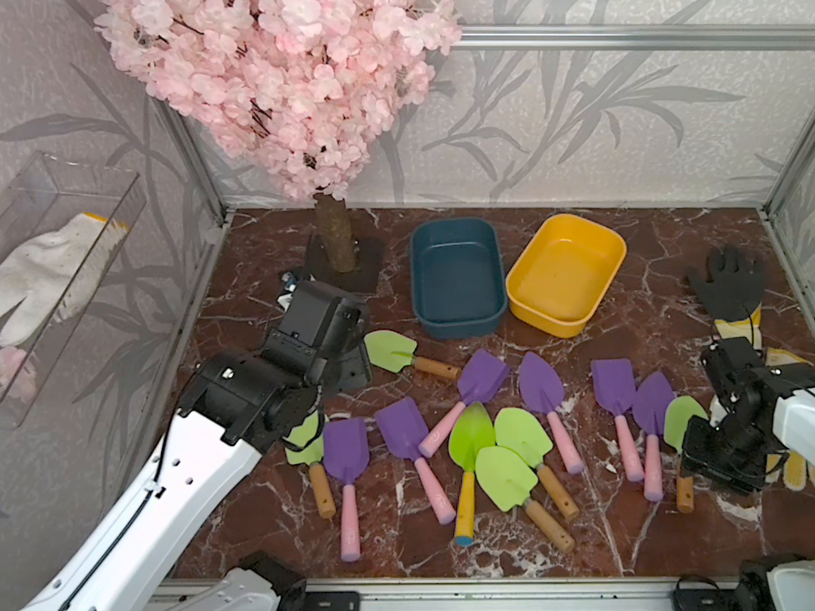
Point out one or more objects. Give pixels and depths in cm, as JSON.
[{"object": "purple square shovel", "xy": [404, 432], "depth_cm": 91.0}, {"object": "pink artificial blossom tree", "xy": [301, 53], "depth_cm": 70.7}, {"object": "purple square shovel", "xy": [613, 381], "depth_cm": 95.6}, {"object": "green shovel wooden handle", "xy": [516, 428], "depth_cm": 91.2}, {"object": "purple pointed shovel pink handle", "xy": [542, 387], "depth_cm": 96.3}, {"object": "green shovel yellow handle", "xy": [471, 432], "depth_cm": 90.7}]
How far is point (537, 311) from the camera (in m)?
0.98
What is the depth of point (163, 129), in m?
1.07
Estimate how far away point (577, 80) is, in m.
1.06
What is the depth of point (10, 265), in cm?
69.1
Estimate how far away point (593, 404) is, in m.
0.95
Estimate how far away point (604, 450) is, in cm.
90.4
